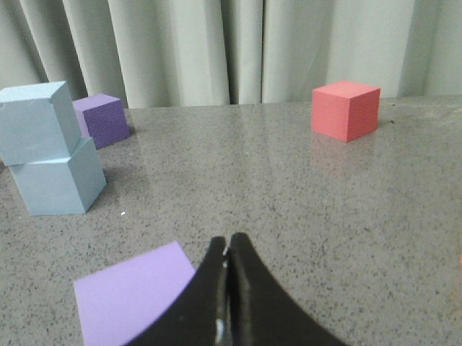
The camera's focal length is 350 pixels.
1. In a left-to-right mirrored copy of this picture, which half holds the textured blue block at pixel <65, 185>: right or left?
Right.
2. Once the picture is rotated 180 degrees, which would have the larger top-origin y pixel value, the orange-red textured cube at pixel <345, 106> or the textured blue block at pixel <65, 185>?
The orange-red textured cube.
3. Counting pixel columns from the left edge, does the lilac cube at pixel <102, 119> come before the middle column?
Yes.
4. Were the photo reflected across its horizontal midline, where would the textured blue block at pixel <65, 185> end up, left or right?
Left.
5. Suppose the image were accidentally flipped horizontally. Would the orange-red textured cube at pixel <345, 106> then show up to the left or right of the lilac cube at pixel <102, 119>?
Left.
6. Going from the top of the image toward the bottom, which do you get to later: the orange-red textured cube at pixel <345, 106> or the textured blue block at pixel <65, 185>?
The textured blue block.
